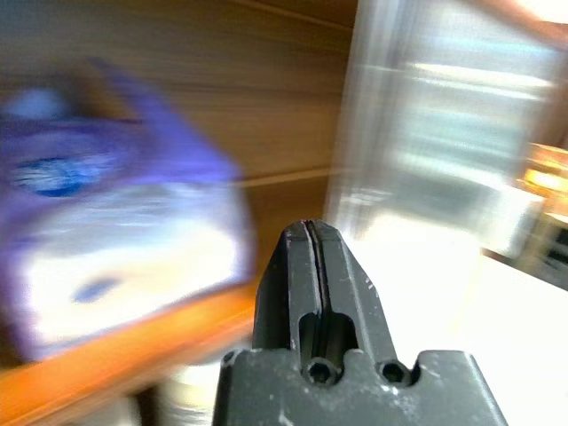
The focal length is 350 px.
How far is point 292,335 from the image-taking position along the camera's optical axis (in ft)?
0.211

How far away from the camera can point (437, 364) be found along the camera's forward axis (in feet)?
0.198

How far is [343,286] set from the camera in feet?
0.242

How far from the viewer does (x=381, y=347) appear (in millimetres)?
65

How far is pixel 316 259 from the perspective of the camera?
0.266 feet

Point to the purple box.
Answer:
[114,231]

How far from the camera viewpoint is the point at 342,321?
6.8 cm

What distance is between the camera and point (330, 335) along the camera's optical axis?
7.0 cm

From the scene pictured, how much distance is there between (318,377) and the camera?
6.1cm

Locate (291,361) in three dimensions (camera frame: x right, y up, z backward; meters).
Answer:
(0.001, -0.025, -0.058)

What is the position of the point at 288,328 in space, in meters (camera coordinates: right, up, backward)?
(0.001, -0.022, -0.066)
